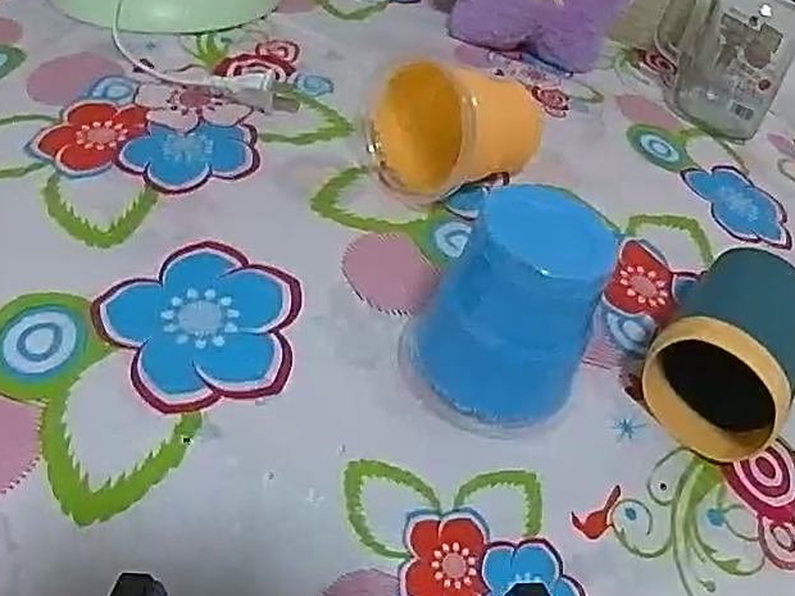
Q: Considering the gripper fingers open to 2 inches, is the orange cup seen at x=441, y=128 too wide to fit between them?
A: yes
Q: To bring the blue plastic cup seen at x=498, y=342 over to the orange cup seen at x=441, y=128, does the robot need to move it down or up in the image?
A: up
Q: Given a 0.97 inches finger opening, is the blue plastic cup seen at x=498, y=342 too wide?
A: yes
